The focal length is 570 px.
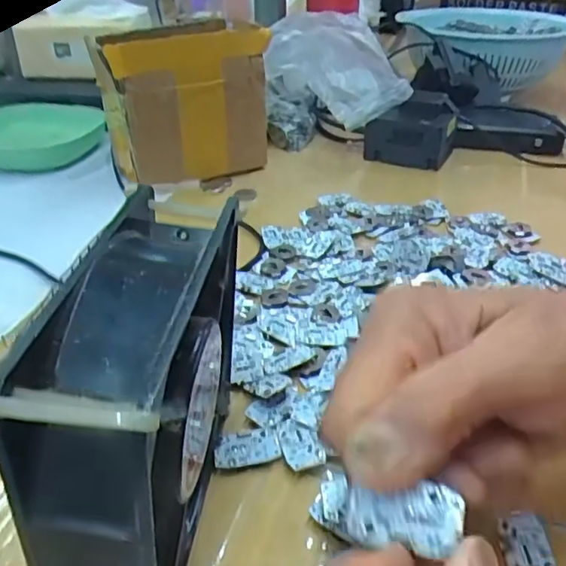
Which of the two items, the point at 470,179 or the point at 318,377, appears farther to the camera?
the point at 470,179

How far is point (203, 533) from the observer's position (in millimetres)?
234

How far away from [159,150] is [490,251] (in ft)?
0.916

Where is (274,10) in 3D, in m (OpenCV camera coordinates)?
(-0.011, -0.359, 0.749)

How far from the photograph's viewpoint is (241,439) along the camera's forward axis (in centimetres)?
26.2

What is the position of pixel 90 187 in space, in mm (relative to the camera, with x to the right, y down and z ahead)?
(-179, -89, 529)

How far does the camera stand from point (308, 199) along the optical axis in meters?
0.537

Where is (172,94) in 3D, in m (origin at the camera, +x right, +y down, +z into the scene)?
(-0.088, -0.150, 0.452)

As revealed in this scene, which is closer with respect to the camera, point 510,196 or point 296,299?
point 296,299

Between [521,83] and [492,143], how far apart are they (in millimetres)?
179

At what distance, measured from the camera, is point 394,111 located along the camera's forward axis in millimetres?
538

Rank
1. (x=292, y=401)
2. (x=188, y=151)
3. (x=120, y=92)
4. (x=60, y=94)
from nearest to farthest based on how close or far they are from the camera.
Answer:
(x=292, y=401) < (x=120, y=92) < (x=188, y=151) < (x=60, y=94)

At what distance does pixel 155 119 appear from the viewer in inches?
18.15

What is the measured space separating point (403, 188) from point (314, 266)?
8.42 inches

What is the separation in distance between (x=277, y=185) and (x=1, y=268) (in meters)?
0.250

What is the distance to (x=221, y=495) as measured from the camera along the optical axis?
0.806ft

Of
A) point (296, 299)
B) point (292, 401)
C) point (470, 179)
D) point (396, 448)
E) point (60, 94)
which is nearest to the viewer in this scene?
point (396, 448)

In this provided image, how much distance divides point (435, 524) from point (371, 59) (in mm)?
485

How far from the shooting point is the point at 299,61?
56.6cm

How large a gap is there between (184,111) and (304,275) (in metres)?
0.190

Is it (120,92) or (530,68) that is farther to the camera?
(530,68)

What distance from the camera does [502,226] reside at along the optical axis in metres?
0.440

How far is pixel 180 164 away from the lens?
49.9 centimetres
